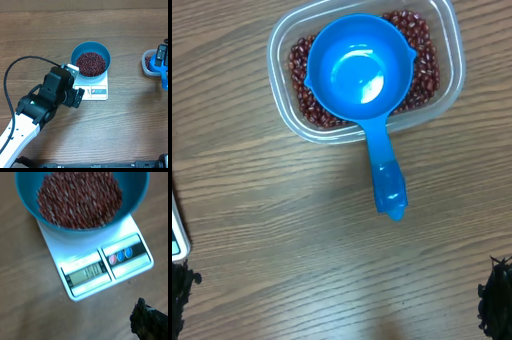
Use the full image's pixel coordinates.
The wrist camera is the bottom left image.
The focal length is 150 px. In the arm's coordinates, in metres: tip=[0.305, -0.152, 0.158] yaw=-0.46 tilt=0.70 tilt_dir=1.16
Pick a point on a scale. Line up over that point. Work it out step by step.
Scale: pixel (101, 273)
Where the gripper would land: (67, 300)
Error right in the image ≈ 0.055 m
Error up in the image ≈ 0.044 m
Image right, in the arm's axes = (cos(yaw), sin(yaw)) = (cos(-0.46), sin(-0.46)) = (0.896, -0.444)
Image up, in the arm's axes = (-sin(yaw), cos(yaw)) = (0.444, 0.896)
Move = error right × image right + error up × image up = 0.055 × (0.896, -0.444) + 0.044 × (0.444, 0.896) = (0.069, 0.015) m
Goal = tip + move = (0.305, -0.152) + (0.069, 0.015) = (0.374, -0.137) m
Distance to move = √(0.069² + 0.015²) = 0.071 m
Already lined up (within 0.02 m)? 0.071 ≥ 0.02, so no
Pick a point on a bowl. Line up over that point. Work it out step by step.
Bowl: pixel (26, 193)
Where the gripper would land: (67, 300)
Error right in the image ≈ -0.057 m
Error up in the image ≈ 0.145 m
Image right, in the arm's axes = (cos(yaw), sin(yaw)) = (cos(-0.46), sin(-0.46)) = (0.896, -0.444)
Image up, in the arm's axes = (-sin(yaw), cos(yaw)) = (0.444, 0.896)
Move = error right × image right + error up × image up = -0.057 × (0.896, -0.444) + 0.145 × (0.444, 0.896) = (0.013, 0.155) m
Goal = tip + move = (0.305, -0.152) + (0.013, 0.155) = (0.318, 0.003) m
Distance to move = √(0.013² + 0.155²) = 0.156 m
Already lined up (within 0.02 m)? 0.156 ≥ 0.02, so no
